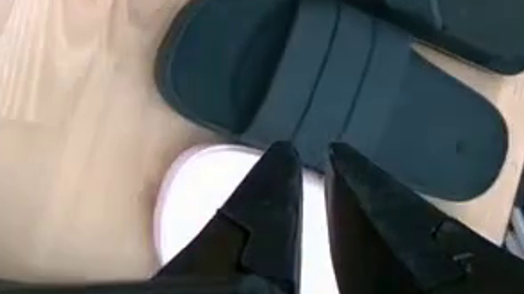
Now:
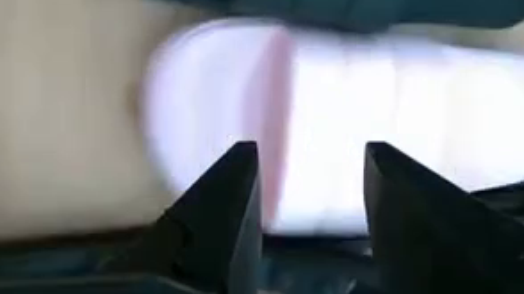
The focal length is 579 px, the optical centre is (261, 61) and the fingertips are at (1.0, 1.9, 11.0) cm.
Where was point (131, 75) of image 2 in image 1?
[153, 175]
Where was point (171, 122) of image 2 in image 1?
[179, 214]
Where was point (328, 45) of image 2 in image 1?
[311, 181]
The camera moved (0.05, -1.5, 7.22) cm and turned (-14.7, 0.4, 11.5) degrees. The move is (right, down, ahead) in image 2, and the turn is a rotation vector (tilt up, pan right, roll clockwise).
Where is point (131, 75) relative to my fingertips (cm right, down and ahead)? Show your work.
In image 1: (153, 175)
Lens distortion: small
With the camera's turn undone = (153, 175) rotated by (14.7, -0.4, -11.5) degrees = (161, 45)
Disparity in x = 161 - 131 = 30 px
Pixels from centre = 161 - 261 = -100 px
Depth = (focal length * move right - pixels from centre * move ahead) / disparity = (579 * 0.05 - (-100) * 7.22) / 30 = (28.95 - (-722)) / 30 = 750.95 / 30 = 25.0 cm
Right of the camera = (x - centre x) * depth / focal length = (131 - 261) * 25.0 / 579 = -5.6 cm
Down from the camera = (y - centre y) * depth / focal length = (75 - 61) * 25.0 / 579 = 0.6 cm
From the fingertips = (right, down, depth) - fingertips = (-5.6, 0.6, 25.0) - (1.0, 1.9, 11.0) = (-6.6, -1.3, 14.0) cm
If I closed now, would that point be between the fingertips? no
